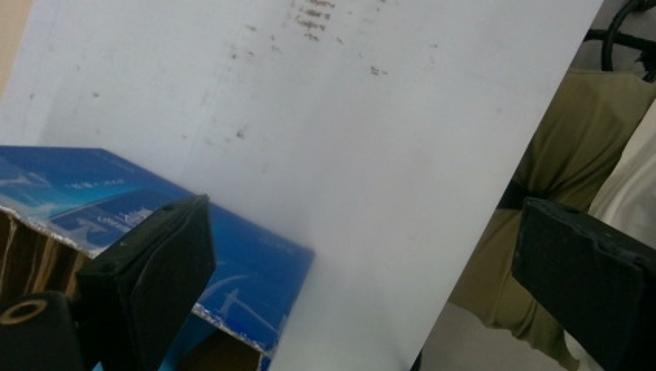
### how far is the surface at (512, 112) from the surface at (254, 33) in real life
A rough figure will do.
259 mm

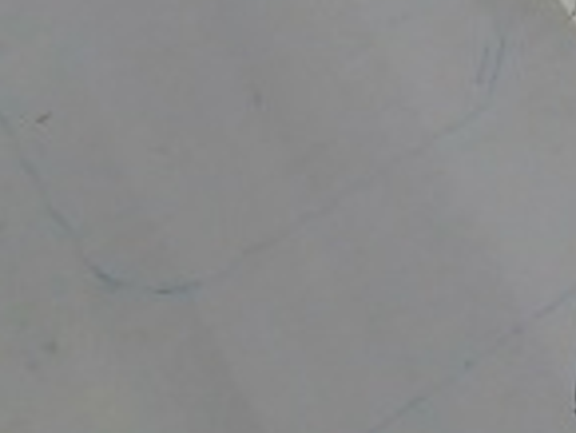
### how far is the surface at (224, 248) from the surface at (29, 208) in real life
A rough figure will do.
67 mm

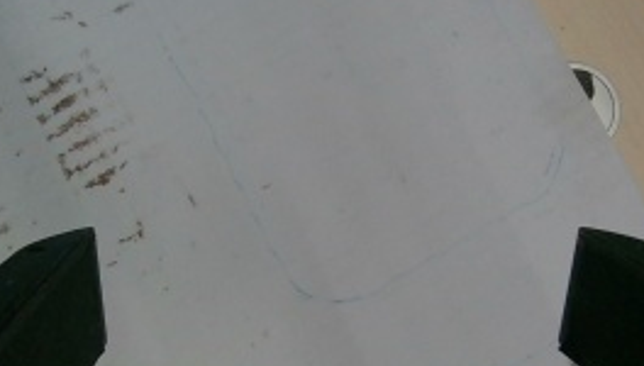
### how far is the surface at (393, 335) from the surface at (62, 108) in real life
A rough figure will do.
212 mm

